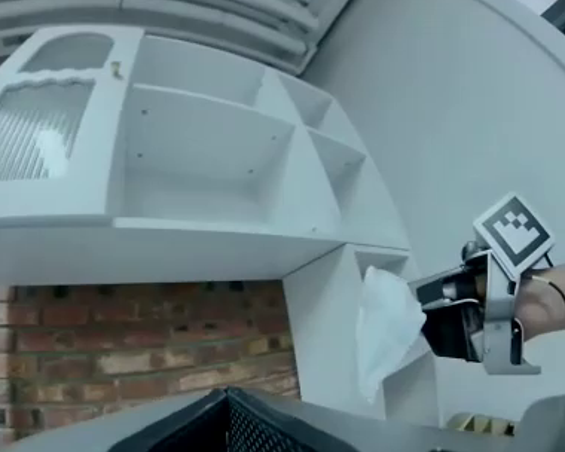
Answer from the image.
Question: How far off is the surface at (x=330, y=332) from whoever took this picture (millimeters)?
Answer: 436

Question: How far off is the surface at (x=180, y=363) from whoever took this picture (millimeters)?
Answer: 403

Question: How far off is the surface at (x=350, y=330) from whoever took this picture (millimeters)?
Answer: 402

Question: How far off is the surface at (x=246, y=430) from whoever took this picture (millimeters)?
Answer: 68

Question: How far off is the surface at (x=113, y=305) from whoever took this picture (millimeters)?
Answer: 379

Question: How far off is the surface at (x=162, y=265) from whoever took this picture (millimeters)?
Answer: 342

